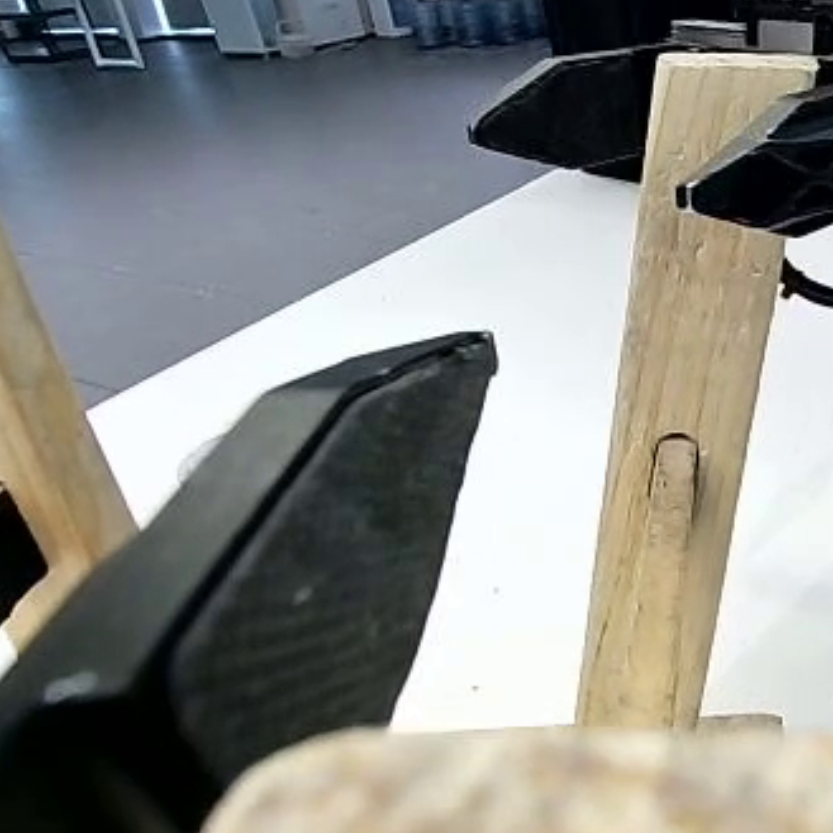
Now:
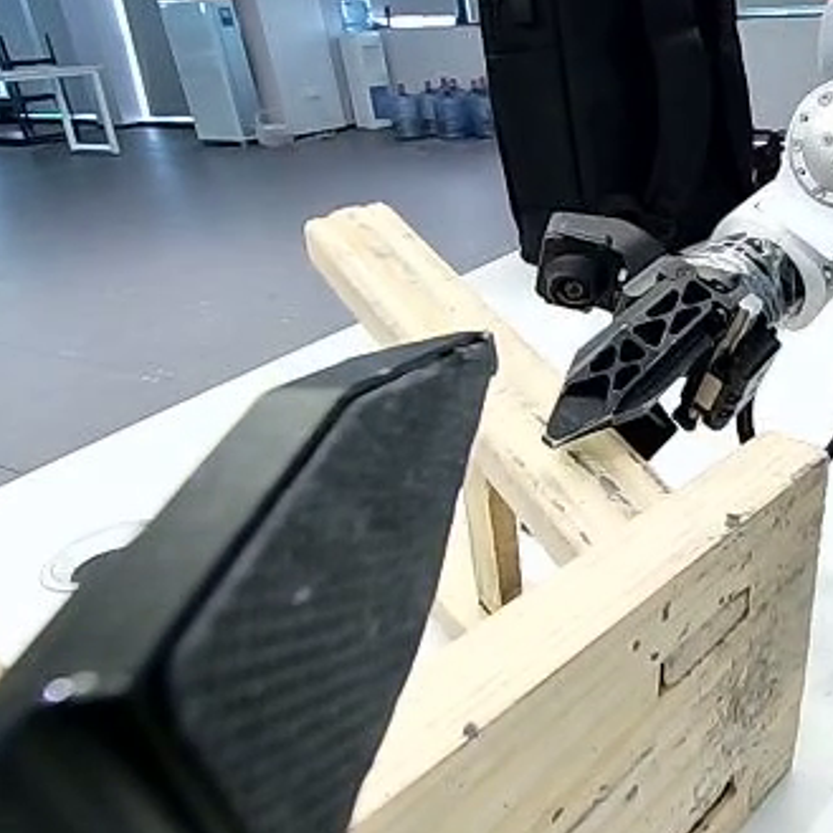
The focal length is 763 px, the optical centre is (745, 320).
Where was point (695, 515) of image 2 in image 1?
moved
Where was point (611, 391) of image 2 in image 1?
moved
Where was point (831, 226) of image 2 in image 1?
moved
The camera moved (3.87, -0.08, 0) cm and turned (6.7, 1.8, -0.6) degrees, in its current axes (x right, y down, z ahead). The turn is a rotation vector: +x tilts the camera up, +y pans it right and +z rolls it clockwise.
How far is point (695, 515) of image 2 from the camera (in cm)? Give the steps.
Same point in image 1: it moved, so can't triangulate
Depth ≈ 21.9 cm
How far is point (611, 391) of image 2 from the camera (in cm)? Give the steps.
Same point in image 1: it moved, so can't triangulate
Depth ≈ 26.1 cm
